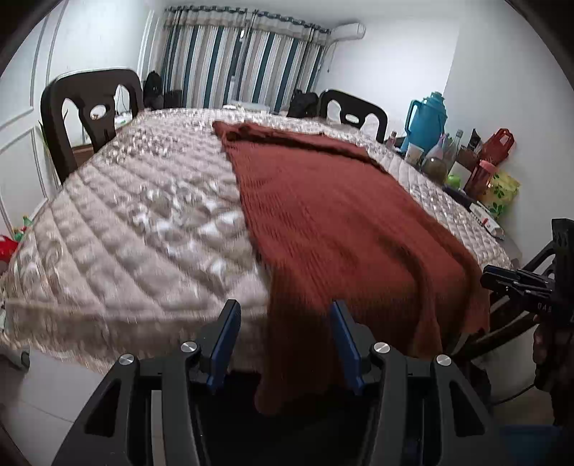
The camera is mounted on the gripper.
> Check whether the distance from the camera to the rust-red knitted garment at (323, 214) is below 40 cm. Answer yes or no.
yes
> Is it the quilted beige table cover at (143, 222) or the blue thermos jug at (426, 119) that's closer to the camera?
the quilted beige table cover
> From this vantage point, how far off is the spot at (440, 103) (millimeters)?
617 mm
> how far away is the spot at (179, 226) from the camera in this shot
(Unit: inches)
6.7 in
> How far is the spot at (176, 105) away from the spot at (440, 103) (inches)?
155.6 in
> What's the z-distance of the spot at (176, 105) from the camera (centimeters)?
296.8 cm
